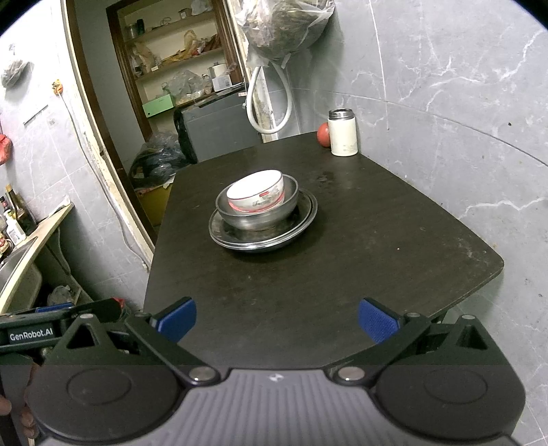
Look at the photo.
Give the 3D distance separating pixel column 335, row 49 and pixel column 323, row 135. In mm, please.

232 mm.

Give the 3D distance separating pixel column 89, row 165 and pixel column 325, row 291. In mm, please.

1091 mm.

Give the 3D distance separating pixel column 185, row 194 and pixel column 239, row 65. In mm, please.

1747 mm.

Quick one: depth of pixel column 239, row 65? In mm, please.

1771 mm.

